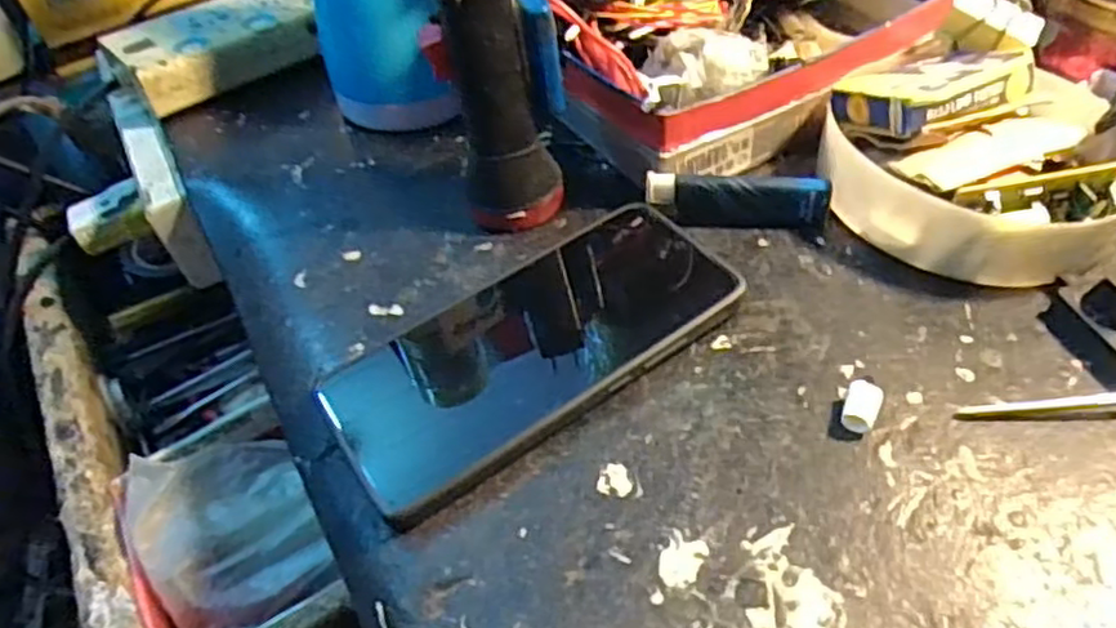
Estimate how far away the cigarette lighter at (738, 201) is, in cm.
36.1
